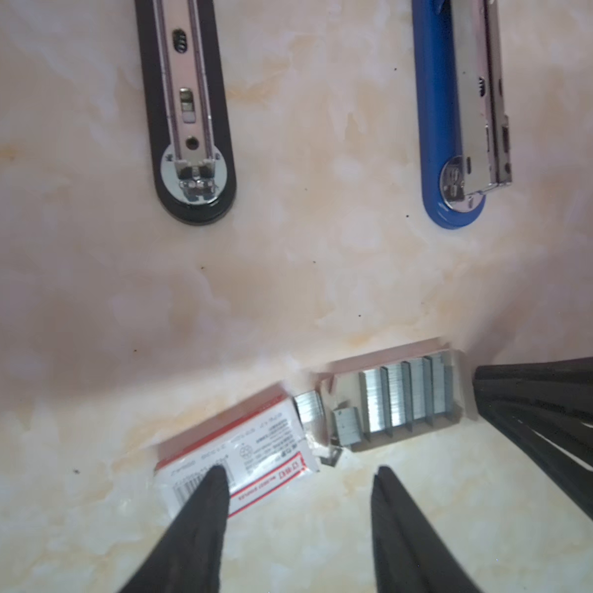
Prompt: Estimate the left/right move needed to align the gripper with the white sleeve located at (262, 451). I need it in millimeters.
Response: For the white sleeve located at (262, 451): 16 millimeters to the left.

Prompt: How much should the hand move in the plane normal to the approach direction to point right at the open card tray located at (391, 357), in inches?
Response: The in-plane displacement from the gripper axis to the open card tray located at (391, 357) amounts to 2.1 inches to the right and 1.0 inches down.

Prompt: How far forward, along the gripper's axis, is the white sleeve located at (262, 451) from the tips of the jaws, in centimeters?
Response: 4.9 centimeters more.

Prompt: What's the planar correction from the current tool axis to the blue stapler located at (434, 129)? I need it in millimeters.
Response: To line the gripper up with the blue stapler located at (434, 129) in its own frame, it should move 75 millimeters to the right and 83 millimeters up.

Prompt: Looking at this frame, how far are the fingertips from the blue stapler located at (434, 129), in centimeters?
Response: The blue stapler located at (434, 129) is 17.4 centimeters away.

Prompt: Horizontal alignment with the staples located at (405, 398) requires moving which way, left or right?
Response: Hmm, right.

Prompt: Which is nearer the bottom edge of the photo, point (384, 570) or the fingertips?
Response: Point (384, 570) is closer to the bottom edge than the fingertips.

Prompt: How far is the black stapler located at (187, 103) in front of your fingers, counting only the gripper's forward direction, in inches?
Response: The black stapler located at (187, 103): 3.4 inches.

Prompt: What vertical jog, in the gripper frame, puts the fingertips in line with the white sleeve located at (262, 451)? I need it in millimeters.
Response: The TCP, moving up or down in the tool frame to center on the white sleeve located at (262, 451), needs to go 45 millimeters down.

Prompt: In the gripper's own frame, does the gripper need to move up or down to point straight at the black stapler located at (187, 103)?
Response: In the gripper frame, the vertical direction toward the black stapler located at (187, 103) is up.

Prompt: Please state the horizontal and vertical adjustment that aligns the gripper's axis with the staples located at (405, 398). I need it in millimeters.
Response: The alignment correction needed for the staples located at (405, 398) in the gripper's frame is 61 millimeters to the right and 42 millimeters down.

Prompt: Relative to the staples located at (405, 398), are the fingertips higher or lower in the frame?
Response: In the frame, the fingertips appear lower than the staples located at (405, 398).

